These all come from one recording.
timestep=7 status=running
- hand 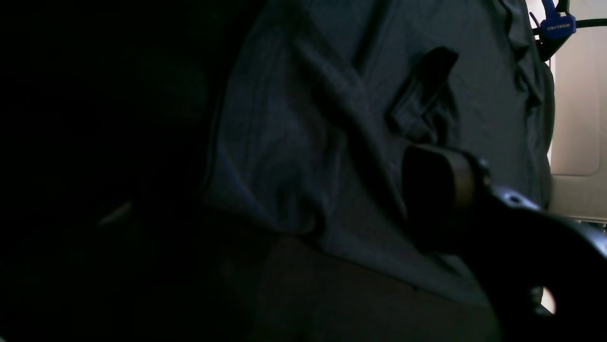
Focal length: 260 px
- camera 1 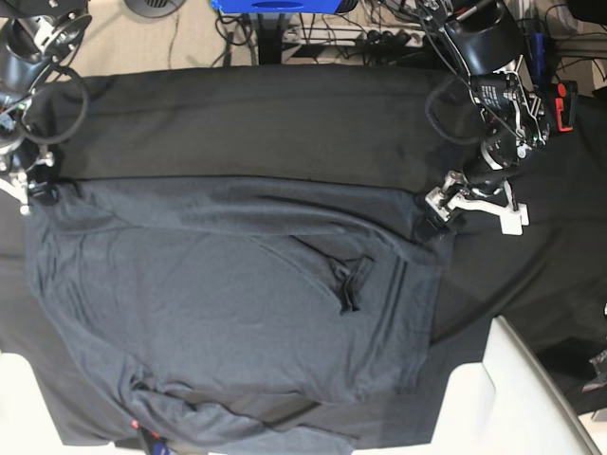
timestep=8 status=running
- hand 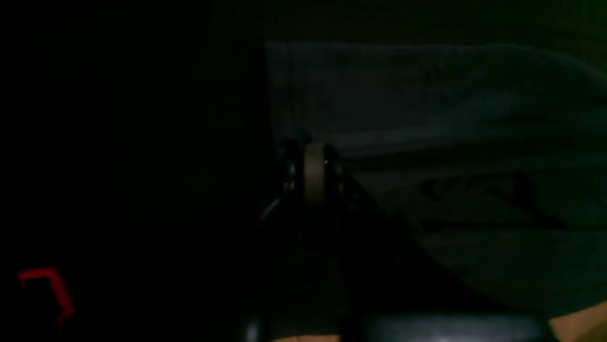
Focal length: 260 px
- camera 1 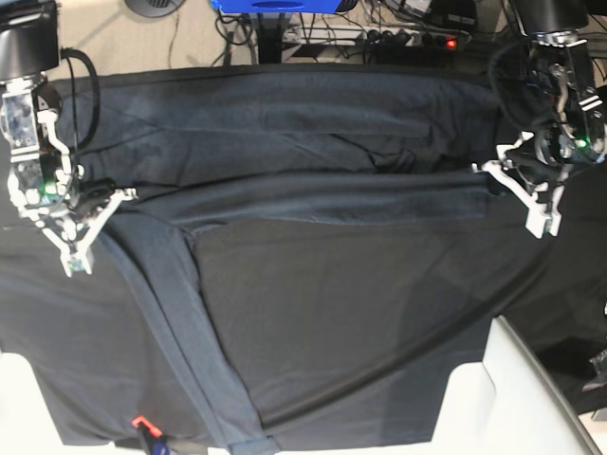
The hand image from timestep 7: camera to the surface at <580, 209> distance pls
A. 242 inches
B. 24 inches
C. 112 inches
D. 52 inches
B
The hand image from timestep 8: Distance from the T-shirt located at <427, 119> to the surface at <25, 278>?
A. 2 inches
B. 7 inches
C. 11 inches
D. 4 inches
C
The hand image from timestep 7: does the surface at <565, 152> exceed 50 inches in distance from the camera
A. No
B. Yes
A
